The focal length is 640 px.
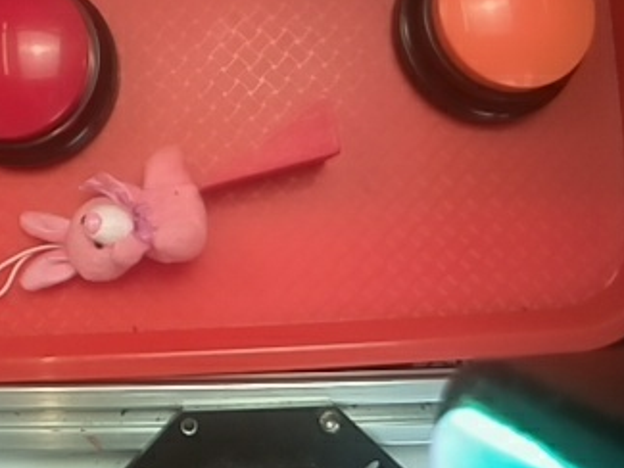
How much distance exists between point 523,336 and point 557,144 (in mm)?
94

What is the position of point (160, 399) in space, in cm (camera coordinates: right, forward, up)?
(-6.3, 26.4, -7.1)

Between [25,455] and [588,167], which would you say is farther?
[588,167]

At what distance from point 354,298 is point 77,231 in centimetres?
12.8

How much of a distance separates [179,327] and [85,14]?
0.465 ft

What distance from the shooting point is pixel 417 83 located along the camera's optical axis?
0.31 metres

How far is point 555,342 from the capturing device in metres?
0.30

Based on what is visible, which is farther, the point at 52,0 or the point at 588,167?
the point at 588,167

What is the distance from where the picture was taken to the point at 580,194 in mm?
322

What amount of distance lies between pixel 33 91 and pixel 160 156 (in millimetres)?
59

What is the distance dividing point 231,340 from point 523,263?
0.467 ft

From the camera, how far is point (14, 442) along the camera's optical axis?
0.26 metres

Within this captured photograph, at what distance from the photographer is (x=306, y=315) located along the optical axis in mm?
292

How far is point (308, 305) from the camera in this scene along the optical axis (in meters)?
0.29

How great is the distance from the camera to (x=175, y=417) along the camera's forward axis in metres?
0.26

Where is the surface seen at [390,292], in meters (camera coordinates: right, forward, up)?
(0.036, 0.300, -0.027)

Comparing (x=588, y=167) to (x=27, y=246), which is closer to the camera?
(x=27, y=246)

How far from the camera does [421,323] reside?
29.9cm

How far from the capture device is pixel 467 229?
30.9cm

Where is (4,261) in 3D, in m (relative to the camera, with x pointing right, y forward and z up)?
(-0.136, 0.266, -0.012)

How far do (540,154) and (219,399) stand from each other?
19.0 centimetres
